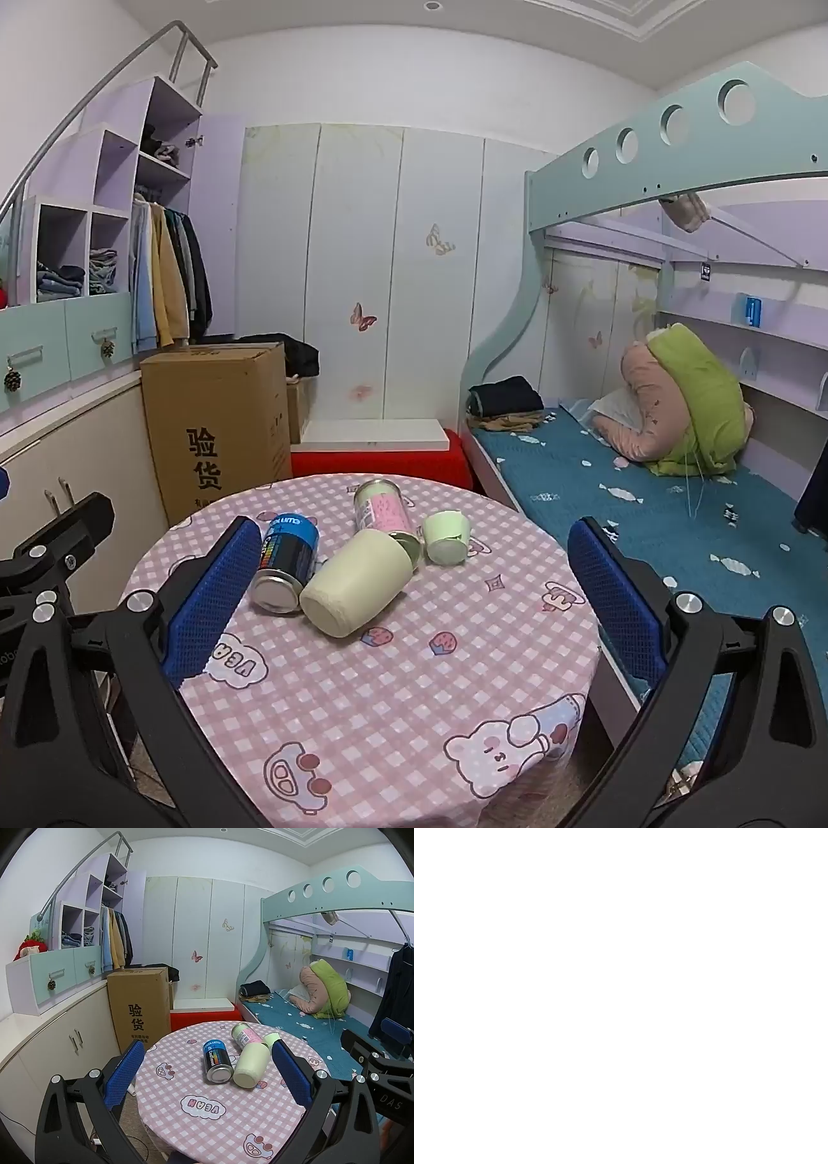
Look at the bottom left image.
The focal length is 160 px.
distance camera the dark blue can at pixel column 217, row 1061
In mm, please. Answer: 357
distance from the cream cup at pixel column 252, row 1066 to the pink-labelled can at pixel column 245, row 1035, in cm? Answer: 14.7
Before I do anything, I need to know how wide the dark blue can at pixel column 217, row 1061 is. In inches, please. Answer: 2.5
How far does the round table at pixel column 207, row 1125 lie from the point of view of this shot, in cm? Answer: 24.1
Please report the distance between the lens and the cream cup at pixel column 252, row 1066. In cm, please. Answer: 33.2
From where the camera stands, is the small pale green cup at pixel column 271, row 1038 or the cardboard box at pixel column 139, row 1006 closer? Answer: small pale green cup
